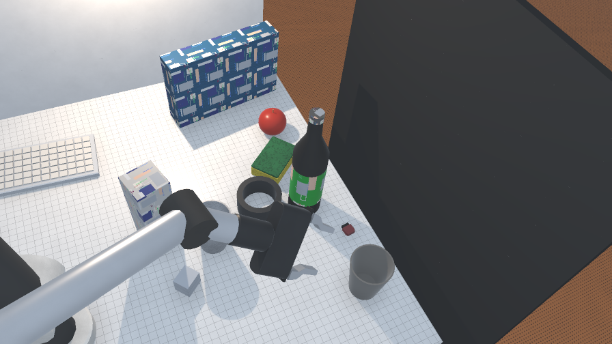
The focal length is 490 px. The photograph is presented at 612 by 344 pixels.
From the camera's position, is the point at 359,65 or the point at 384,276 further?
the point at 359,65

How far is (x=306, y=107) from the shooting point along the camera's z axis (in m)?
2.536

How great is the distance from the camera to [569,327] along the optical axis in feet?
6.286

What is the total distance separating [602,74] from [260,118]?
74.5cm

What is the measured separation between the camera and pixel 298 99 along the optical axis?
256.4cm

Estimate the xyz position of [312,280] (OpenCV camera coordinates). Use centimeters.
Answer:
(1.4, 23.1, 103.5)

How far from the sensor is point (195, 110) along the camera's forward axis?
1250mm

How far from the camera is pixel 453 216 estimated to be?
1.325 metres

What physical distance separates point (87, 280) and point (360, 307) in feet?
2.006

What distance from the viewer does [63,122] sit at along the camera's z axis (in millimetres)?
1242

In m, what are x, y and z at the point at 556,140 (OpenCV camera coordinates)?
(0.482, -0.060, 0.939)

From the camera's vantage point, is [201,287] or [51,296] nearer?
[51,296]

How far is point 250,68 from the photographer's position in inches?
49.62

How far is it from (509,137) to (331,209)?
0.423 metres

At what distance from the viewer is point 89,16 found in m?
1.191

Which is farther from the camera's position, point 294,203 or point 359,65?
point 359,65

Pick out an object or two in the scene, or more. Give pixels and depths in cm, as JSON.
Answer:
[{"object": "bottle", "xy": [309, 164], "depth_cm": 98.4}, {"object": "box", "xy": [220, 72], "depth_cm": 120.9}, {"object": "plug", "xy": [348, 229], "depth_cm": 110.6}, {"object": "cup", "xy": [369, 270], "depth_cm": 104.0}]

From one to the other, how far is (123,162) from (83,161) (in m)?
0.088
